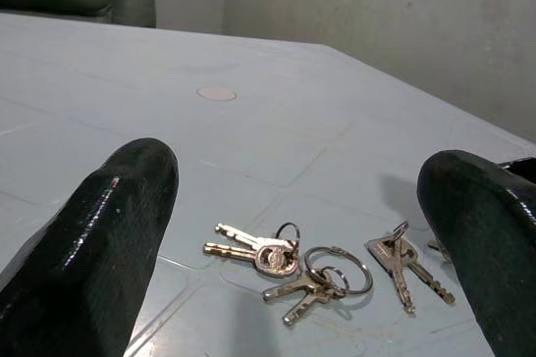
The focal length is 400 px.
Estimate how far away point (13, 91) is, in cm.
39.8
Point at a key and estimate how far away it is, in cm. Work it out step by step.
Position in the image: (409, 255)
Endpoints: (402, 248), (448, 303)
Apparent size = √((448 − 402)² + (303 − 248)²) = 72 px
Actual size ≈ 4.3 cm
Depth = focal length × actual size / apparent size = 400 × 4.3 / 72 = 23.9 cm
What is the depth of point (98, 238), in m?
0.062
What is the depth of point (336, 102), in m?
0.541
